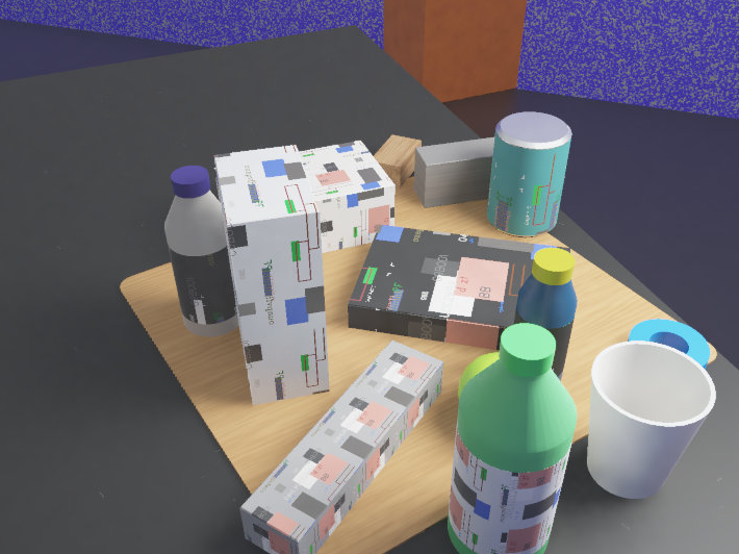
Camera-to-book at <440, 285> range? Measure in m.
about 0.711 m

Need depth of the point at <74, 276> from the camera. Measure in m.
about 0.774 m

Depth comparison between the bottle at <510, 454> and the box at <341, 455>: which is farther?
the box

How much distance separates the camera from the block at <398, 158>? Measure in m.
about 0.893 m

